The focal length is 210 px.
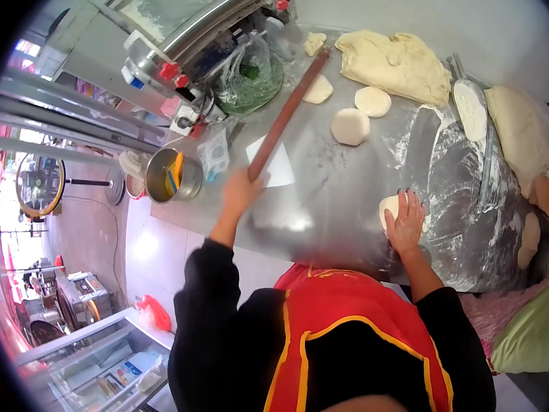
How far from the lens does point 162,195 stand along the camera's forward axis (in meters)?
0.544

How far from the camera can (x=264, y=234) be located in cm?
57.7

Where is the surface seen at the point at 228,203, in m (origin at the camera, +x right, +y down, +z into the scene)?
(-0.091, -0.006, 0.415)

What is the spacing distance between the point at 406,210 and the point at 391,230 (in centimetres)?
6.8

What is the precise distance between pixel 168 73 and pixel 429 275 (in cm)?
65.4

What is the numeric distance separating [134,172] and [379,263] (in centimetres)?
93.3

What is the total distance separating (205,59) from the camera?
46.1cm

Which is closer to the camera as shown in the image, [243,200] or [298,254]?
[243,200]

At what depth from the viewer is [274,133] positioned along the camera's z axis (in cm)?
45.2

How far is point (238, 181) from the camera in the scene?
43.5cm

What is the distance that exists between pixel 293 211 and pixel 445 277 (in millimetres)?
497

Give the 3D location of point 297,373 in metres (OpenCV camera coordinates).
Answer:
(0.017, 0.161, 0.155)

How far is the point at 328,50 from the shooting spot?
0.418 meters

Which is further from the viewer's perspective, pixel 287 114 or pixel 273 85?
pixel 273 85

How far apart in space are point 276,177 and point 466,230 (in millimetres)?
587

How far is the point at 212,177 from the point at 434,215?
0.628m

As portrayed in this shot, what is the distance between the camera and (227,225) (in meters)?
0.398

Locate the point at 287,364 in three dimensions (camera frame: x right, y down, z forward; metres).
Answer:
(0.009, 0.162, 0.171)

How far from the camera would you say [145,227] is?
5.269ft

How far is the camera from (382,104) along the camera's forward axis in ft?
1.512
